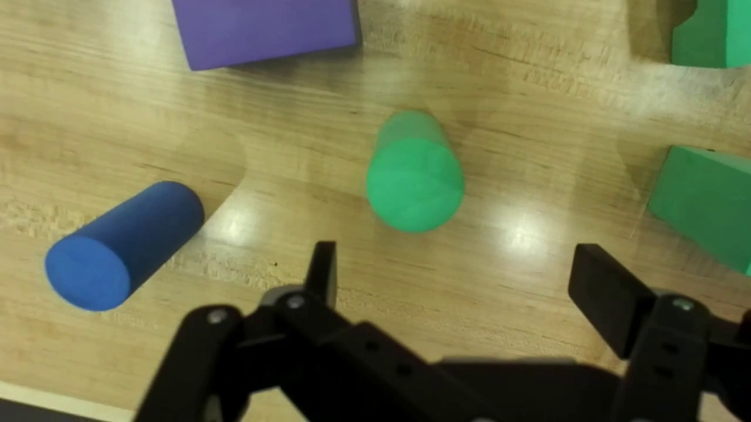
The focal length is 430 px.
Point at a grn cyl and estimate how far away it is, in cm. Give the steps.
Location: (416, 182)
Opposite edges: (367, 171), (462, 171)
Span in the image = 462 - 367 = 95 px
Physical span ≈ 3.6 cm
Distance = focal length × physical span / span in the image = 430 × 3.6 / 95 = 16.3 cm
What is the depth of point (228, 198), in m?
0.26
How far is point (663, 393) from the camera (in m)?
0.08
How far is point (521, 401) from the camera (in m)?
0.08
